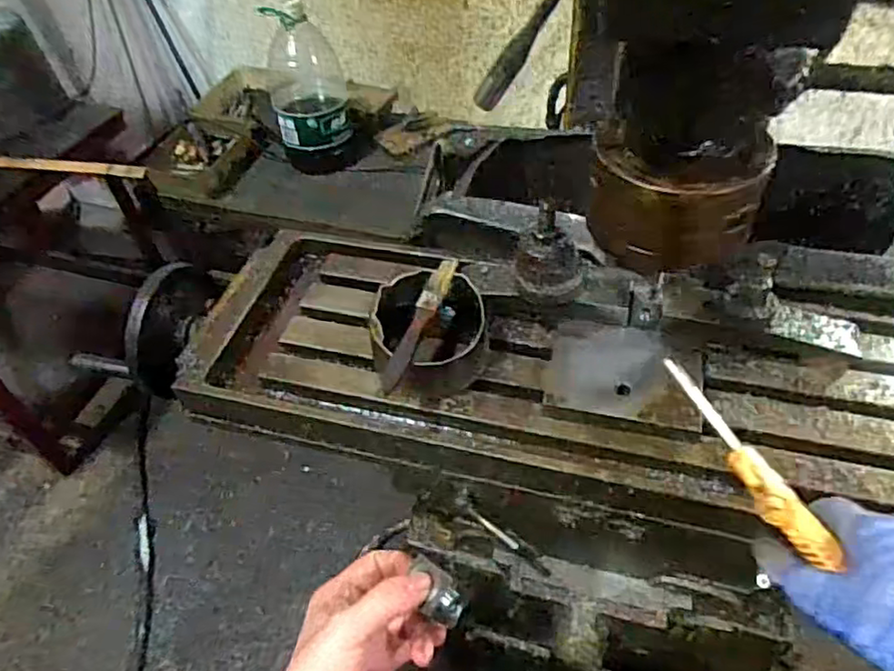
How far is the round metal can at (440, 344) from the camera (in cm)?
59.0
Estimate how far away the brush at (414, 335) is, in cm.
56.4
